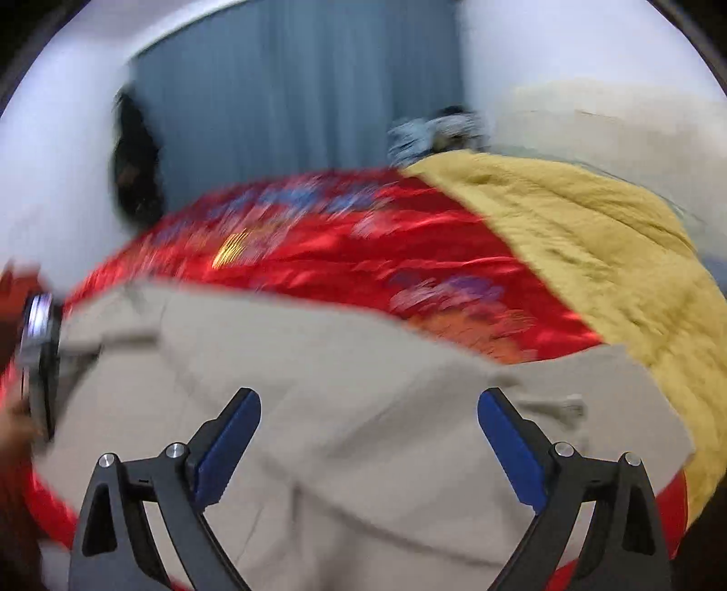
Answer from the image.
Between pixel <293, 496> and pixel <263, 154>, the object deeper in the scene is pixel <263, 154>.
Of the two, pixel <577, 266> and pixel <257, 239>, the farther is pixel <257, 239>.
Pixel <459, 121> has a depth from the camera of 170 cm.
